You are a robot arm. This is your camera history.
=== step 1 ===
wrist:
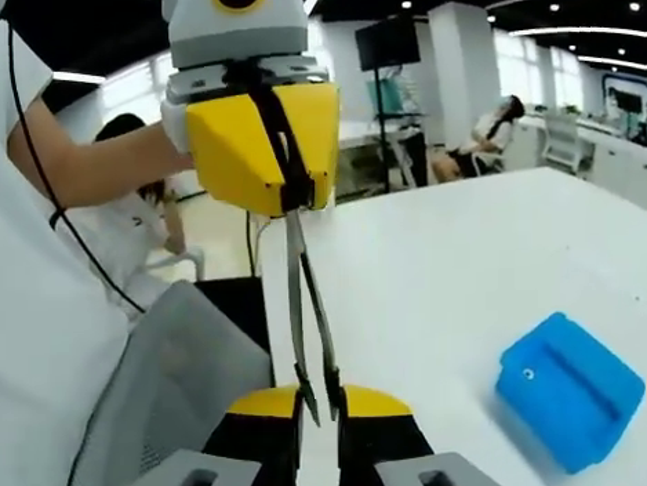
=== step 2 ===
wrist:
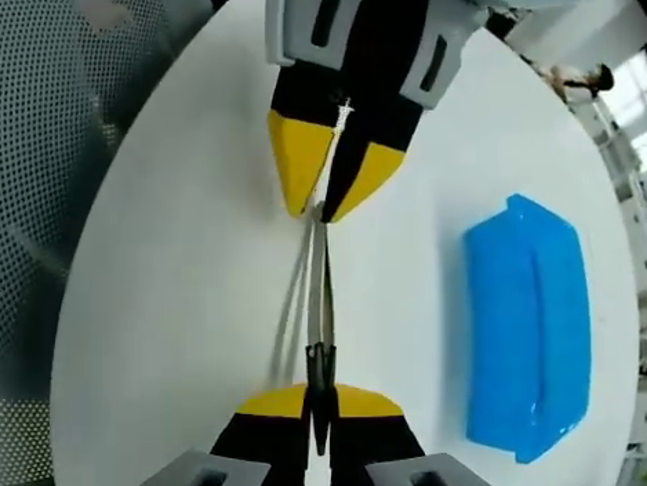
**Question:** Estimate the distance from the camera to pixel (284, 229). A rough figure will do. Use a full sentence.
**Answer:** The z-distance from the camera to pixel (284, 229) is 0.15 m.

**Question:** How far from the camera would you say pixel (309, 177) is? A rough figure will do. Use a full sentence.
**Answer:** From the lens, pixel (309, 177) is about 0.12 m away.

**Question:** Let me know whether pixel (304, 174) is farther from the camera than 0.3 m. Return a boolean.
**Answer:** false

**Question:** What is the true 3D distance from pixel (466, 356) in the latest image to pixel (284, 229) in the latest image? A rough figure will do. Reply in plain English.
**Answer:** Straight-line distance, pixel (466, 356) in the latest image to pixel (284, 229) in the latest image: 0.14 m.

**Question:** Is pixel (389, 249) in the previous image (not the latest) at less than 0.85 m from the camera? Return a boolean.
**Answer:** true

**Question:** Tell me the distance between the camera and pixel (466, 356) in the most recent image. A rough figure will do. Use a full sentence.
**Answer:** The camera's distance to pixel (466, 356) in the most recent image comes out to 0.17 m.

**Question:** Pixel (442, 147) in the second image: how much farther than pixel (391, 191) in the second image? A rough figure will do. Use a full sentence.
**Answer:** The front-to-back separation from pixel (391, 191) in the second image back to pixel (442, 147) in the second image is 0.04 m.

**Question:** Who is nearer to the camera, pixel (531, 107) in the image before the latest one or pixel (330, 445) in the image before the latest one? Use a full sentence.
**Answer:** Out of pixel (531, 107) in the image before the latest one and pixel (330, 445) in the image before the latest one, closest to the camera is pixel (330, 445) in the image before the latest one.

